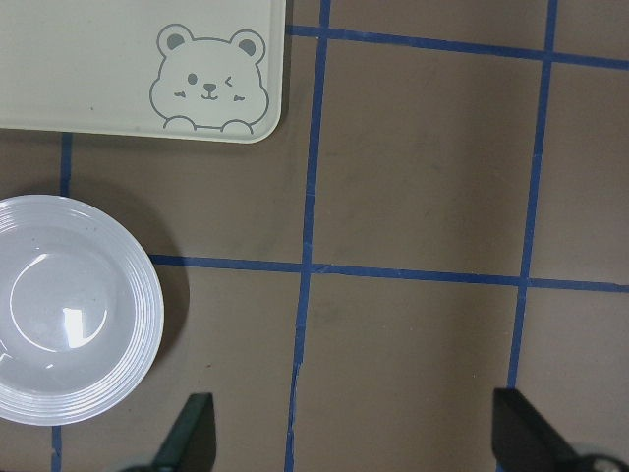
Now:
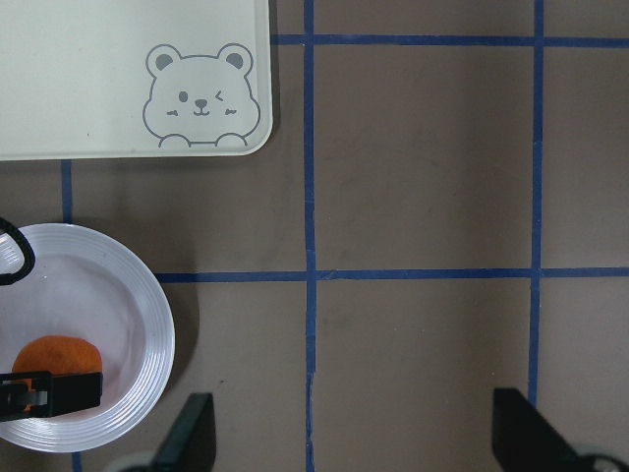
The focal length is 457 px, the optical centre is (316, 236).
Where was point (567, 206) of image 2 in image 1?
[560, 220]
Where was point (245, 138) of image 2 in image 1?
[251, 126]
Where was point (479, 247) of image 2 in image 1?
[471, 253]
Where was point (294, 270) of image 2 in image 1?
[289, 262]
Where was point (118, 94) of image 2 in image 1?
[126, 70]
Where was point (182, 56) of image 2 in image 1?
[194, 38]
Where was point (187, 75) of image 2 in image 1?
[198, 57]
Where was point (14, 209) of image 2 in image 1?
[9, 179]
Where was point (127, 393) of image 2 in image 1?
[112, 370]
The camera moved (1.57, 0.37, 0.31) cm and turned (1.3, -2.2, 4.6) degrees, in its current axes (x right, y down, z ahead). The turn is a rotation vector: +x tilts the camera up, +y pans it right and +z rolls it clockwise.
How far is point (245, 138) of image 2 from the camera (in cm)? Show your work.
Same point in image 1: (251, 126)
Lens distortion: small
With the camera's turn undone = (251, 126) rotated by (-1.3, 2.2, -4.6) degrees = (261, 142)
Parallax in x = 261 - 245 = 16 px
Pixels from centre = 261 - 316 = -55 px
Depth = (focal length × move right - pixels from centre × move ahead) / parallax = (457 × 1.57 - (-55) × 0.31) / 16 = (717.49 - (-17.05)) / 16 = 734.54 / 16 = 45.9 cm
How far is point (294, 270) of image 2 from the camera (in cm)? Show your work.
Same point in image 1: (289, 262)
Lens distortion: small
With the camera's turn undone = (289, 262) rotated by (-1.3, 2.2, -4.6) degrees = (309, 274)
Parallax in x = 309 - 294 = 15 px
Pixels from centre = 309 - 316 = -7 px
Depth = (focal length × move right - pixels from centre × move ahead) / parallax = (457 × 1.57 - (-7) × 0.31) / 15 = (717.49 - (-2.17)) / 15 = 719.66 / 15 = 48.0 cm
